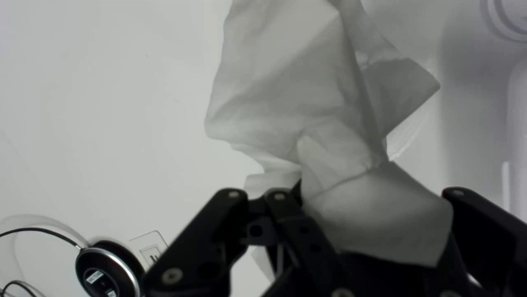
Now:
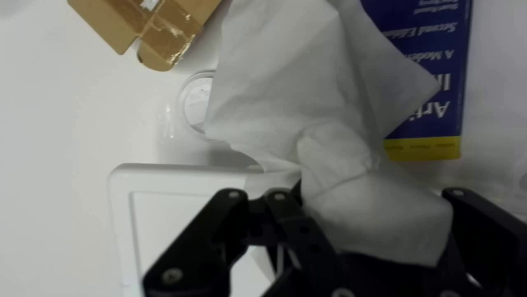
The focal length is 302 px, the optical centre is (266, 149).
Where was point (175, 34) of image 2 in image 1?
out of view
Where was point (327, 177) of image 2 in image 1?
moved
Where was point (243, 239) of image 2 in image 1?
on the gripper
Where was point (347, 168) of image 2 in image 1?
moved
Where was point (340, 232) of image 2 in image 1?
on the gripper
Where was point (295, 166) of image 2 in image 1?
moved
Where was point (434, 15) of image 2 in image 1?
out of view
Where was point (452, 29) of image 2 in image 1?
out of view
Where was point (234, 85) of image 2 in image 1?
moved
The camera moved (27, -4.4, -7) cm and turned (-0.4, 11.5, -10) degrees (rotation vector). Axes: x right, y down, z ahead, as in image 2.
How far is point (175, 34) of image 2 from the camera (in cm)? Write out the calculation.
Same point in image 1: out of view, so can't triangulate
Depth by eye ≈ 30.8 cm
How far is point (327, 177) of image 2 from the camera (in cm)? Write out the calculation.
Same point in image 1: it moved, so can't triangulate
Depth by eye ≈ 12.8 cm
